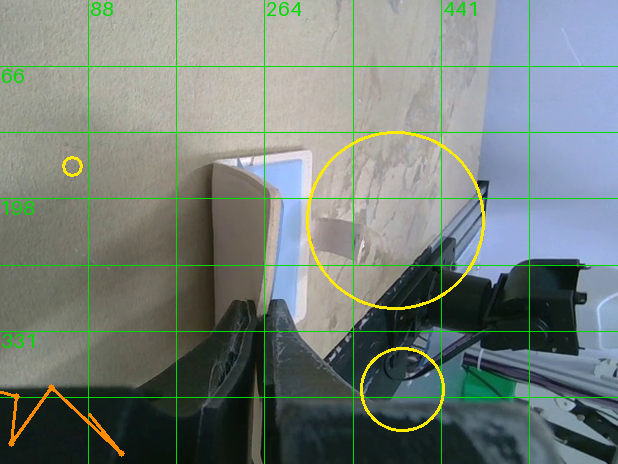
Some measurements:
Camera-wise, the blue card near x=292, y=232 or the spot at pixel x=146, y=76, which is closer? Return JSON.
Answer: {"result": "spot at pixel x=146, y=76"}
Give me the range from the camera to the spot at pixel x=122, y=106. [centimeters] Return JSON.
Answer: {"result_cm": 15.0}
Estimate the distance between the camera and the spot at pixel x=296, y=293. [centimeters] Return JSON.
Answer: {"result_cm": 26.9}
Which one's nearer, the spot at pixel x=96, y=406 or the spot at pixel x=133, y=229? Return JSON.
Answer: {"result": "spot at pixel x=96, y=406"}
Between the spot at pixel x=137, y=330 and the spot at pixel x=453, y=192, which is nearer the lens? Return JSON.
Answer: {"result": "spot at pixel x=137, y=330"}
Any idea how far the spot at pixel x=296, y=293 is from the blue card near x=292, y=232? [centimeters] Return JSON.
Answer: {"result_cm": 3.9}
